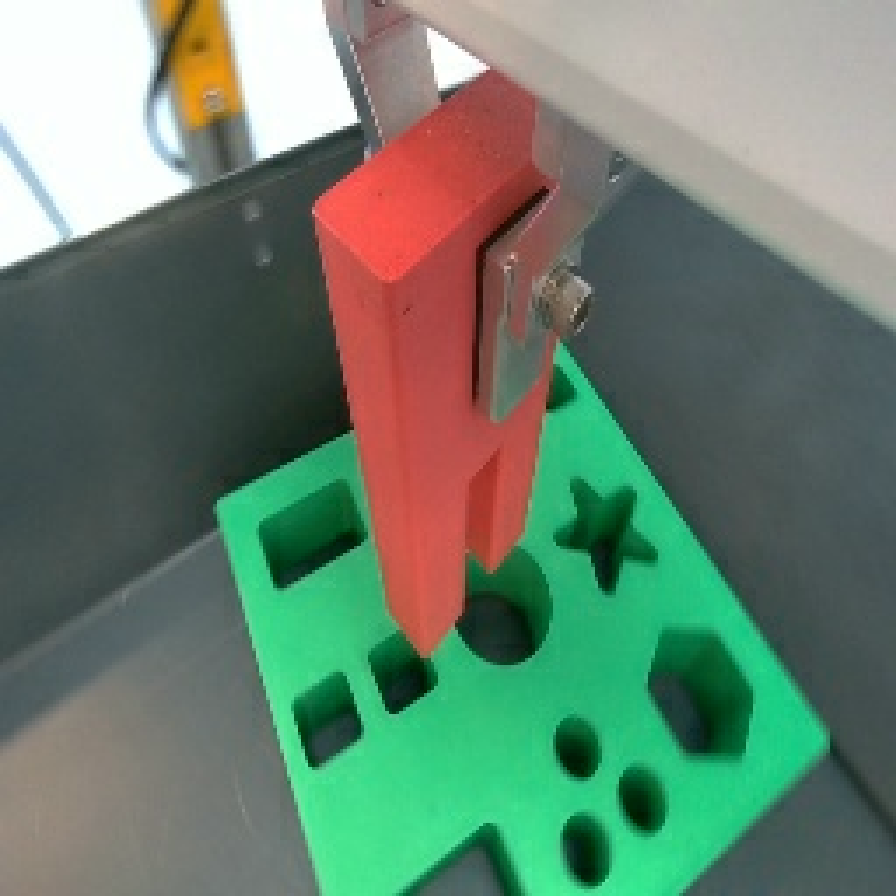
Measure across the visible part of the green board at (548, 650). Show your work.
True size ~ 23.3 cm
Edge pixels: (282, 748), (725, 586)
Size in pixels = sqrt((725 - 282)**2 + (748 - 586)**2) = 472 px
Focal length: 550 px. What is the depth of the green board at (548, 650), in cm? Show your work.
Depth = focal length * true size / size in pixels = 550 * 23.3 / 472 = 27.2 cm
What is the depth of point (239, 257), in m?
0.293
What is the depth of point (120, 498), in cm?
30.6
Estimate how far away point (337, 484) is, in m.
0.313
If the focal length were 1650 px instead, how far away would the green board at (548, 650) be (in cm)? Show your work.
Depth = focal length * true size / size in pixels = 1650 * 23.3 / 472 = 81.5 cm
